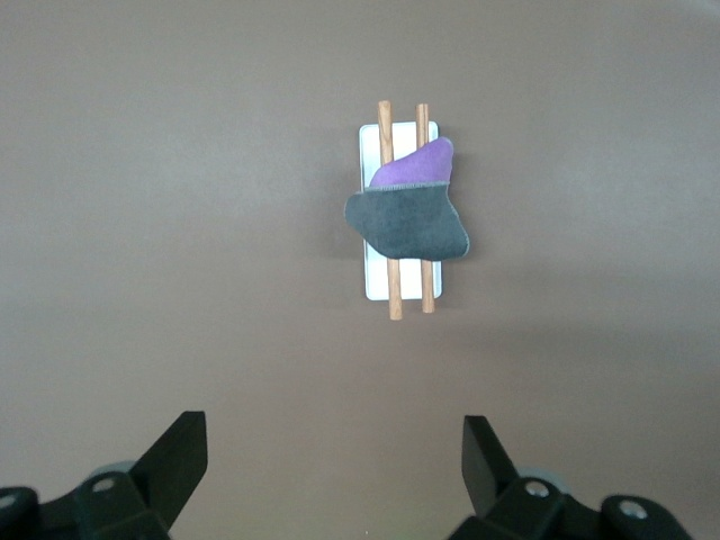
What's the overall length of the grey cloth at <408, 219>? Roughly is fine. Spell it out.
One hundred twenty-two millimetres.
need width of the grey cloth at <408, 219>
Roughly is fine. Spell it out.
Seventy-nine millimetres.
Estimate, in the real 3D scene, the distance from the grey cloth at <408, 219> to the wooden rod at <384, 107>. Roughly is fine. Spell it out.
One hundred twenty-four millimetres.
What's the depth to the grey cloth at <408, 219>? Roughly is fine. Spell it out.
Four hundred seventy-seven millimetres.
